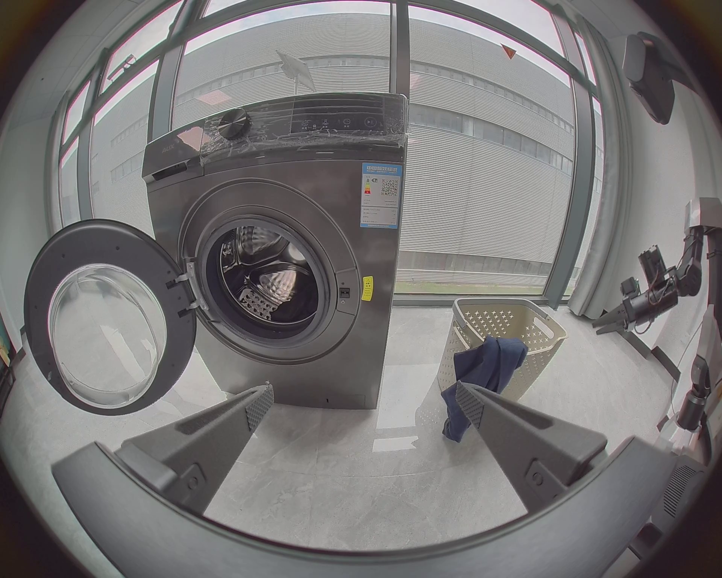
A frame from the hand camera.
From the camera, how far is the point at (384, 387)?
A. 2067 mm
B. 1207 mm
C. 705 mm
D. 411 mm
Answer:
C.
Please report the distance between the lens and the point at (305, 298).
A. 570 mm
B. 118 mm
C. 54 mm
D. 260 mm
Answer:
A.
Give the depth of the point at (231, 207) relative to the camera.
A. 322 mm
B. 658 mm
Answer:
A.
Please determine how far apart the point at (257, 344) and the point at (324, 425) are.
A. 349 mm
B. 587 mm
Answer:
A.
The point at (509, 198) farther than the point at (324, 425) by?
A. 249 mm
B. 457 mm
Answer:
B.
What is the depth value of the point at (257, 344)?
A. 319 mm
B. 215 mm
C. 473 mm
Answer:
C.
